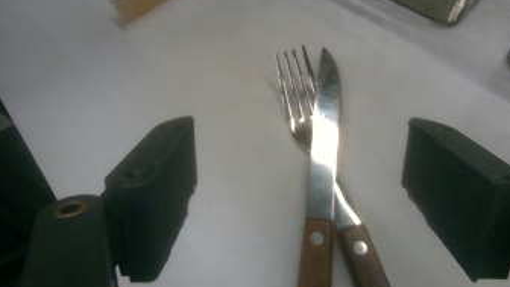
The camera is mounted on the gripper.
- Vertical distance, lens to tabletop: 16.5 cm
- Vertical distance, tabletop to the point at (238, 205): 0.0 cm
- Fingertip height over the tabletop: 6.7 cm
